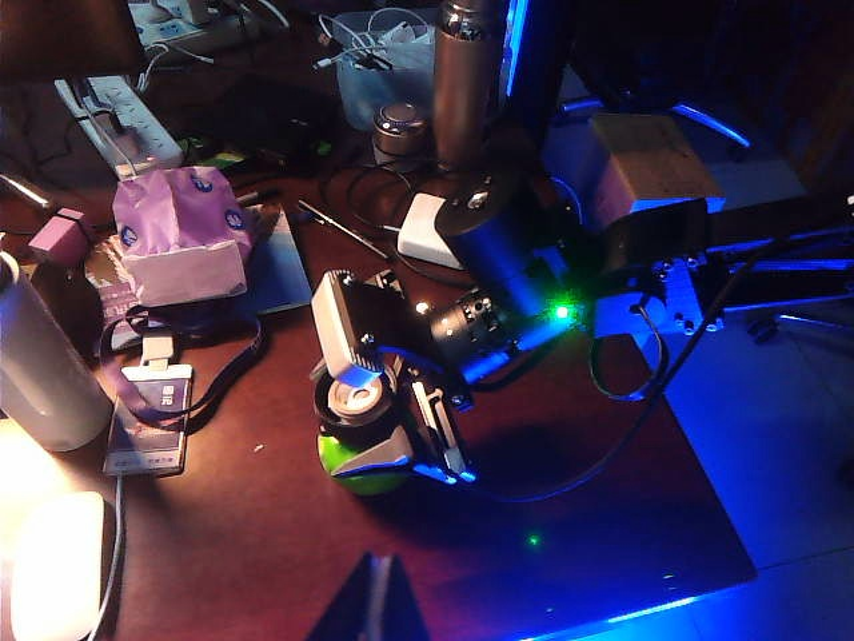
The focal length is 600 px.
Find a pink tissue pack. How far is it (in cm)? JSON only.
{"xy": [182, 223], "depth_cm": 55.5}
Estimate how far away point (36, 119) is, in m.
0.78
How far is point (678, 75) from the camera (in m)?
1.99
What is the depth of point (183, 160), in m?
0.73
